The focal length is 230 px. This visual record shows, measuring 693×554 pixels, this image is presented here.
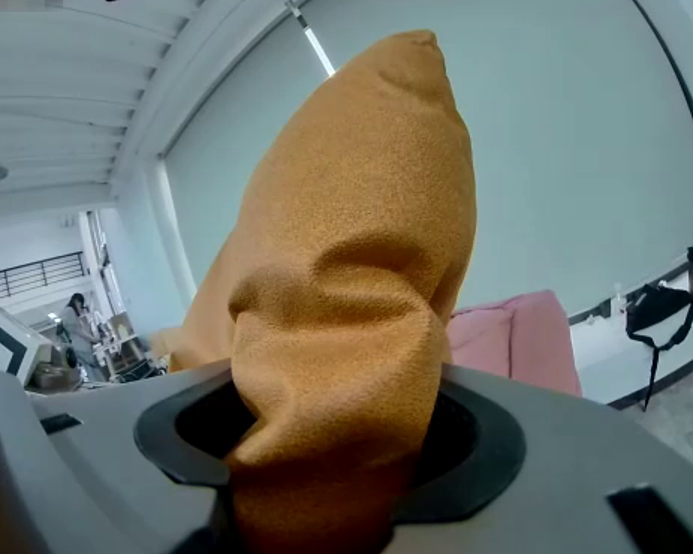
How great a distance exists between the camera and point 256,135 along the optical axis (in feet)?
3.54

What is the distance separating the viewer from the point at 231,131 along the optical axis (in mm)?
1135

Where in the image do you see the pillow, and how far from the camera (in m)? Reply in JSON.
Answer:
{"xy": [350, 309], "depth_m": 0.069}

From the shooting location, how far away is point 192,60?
2.830ft

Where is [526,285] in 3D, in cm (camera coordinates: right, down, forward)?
(75.1, 5.4, 82.7)

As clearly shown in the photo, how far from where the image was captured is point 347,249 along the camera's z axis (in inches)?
2.74

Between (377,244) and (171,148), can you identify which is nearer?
(377,244)

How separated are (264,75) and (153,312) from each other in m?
2.40

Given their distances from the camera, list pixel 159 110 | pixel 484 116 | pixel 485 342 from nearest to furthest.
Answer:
1. pixel 485 342
2. pixel 484 116
3. pixel 159 110

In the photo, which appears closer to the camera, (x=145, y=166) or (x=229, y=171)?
(x=229, y=171)

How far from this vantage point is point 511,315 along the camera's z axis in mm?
531

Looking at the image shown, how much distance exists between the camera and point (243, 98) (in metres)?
1.04

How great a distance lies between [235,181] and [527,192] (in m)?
1.52

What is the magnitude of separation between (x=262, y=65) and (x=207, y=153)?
27.91 inches

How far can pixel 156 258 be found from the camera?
158.5 centimetres

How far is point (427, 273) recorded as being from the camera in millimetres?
76

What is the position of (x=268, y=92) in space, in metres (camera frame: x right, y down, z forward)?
(-0.429, -1.028, 0.971)

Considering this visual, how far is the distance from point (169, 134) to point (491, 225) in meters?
2.31
